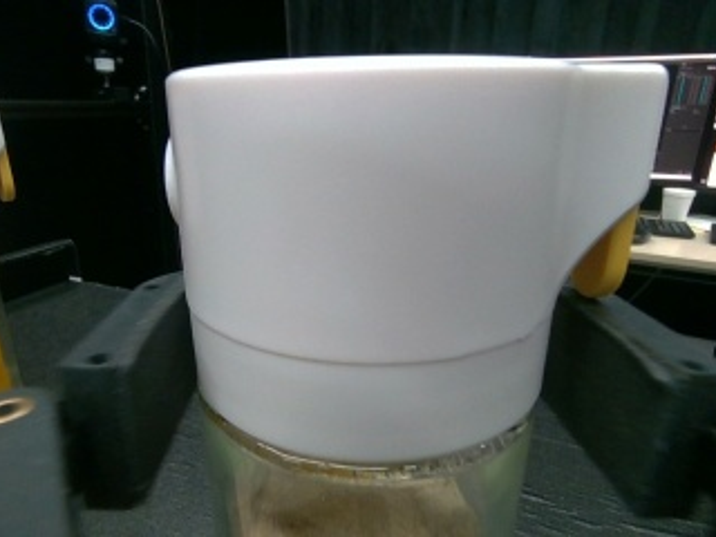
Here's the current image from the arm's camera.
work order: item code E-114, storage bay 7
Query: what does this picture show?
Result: it's a close-up of a white-topped clear container with a yellow lever, between the dark jaws of a gripper.
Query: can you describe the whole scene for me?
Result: a clear container with a big white top and a yellow lever sits between two dark gripper jaws, with something brown visible inside it. behind it there's a dark curtain-like backdrop, and on the right a desk with a screen, a keyboard and a white cup. a glowing blue ring shows up at the top left.
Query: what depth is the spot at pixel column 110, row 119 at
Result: The camera is 110.8cm from the spot at pixel column 110, row 119.
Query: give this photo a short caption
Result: a gripper closes in on a white-lidded container.
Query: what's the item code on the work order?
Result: the item code is E-114.
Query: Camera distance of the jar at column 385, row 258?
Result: I'd estimate 5.5cm.
